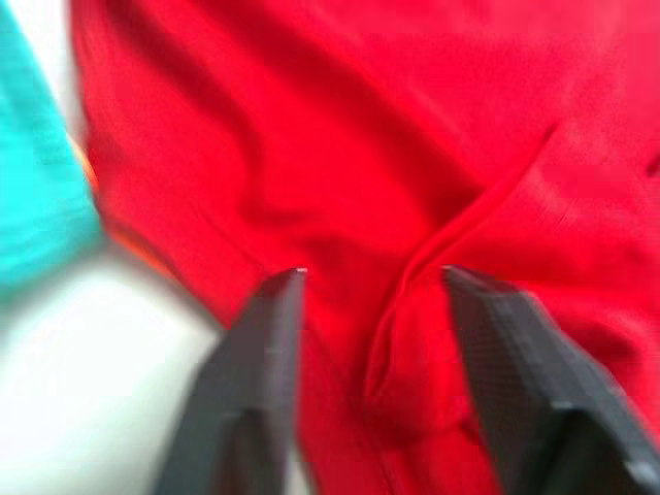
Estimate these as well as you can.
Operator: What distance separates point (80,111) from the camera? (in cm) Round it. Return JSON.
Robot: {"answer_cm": 11}
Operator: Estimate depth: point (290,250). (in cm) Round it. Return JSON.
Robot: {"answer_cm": 12}
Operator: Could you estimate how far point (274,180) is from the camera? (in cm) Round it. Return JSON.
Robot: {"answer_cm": 12}
